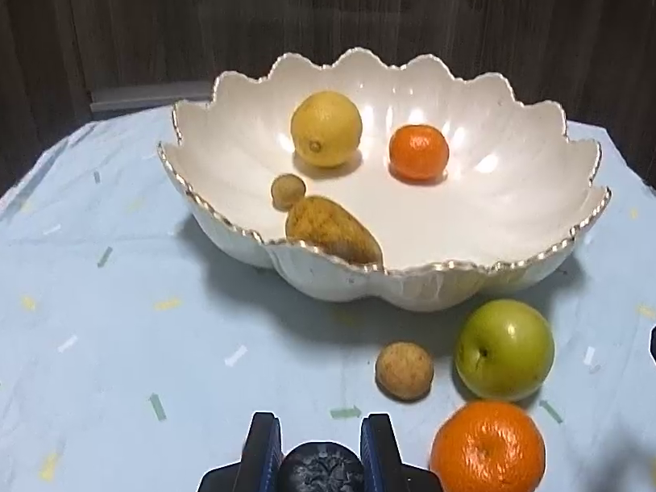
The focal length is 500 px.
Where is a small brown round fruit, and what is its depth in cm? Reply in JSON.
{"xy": [404, 368], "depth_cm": 22.0}
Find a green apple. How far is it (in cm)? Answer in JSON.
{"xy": [507, 342], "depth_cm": 20.5}
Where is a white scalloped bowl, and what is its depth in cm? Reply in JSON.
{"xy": [516, 200], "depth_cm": 33.2}
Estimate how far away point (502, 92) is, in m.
0.359
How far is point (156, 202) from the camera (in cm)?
34.1
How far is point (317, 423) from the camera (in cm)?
22.1
